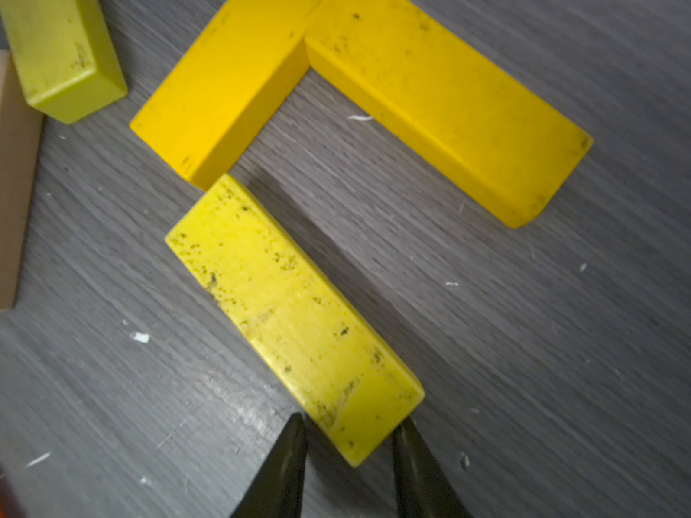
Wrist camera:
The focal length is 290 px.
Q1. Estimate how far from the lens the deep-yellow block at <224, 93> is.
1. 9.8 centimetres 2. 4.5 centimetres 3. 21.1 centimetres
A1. 1

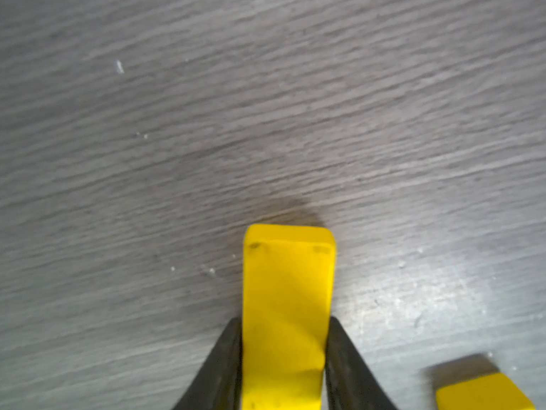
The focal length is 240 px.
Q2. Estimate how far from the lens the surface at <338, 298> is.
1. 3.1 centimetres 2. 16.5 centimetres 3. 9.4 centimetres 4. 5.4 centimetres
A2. 3

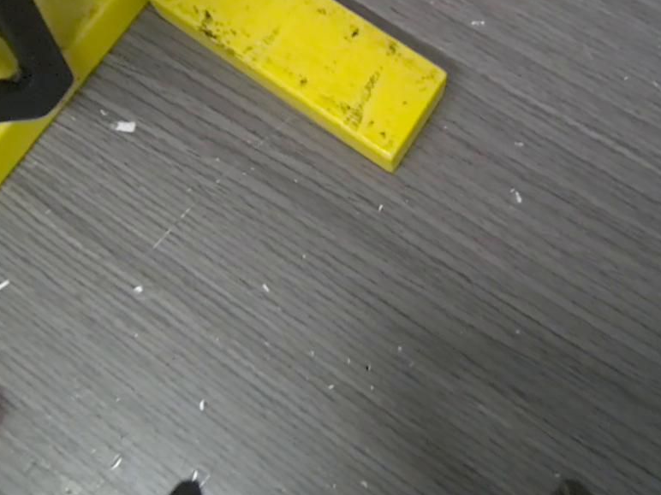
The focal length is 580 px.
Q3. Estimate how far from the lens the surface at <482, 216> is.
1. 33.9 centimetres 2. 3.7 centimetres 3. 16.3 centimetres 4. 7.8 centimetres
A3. 3

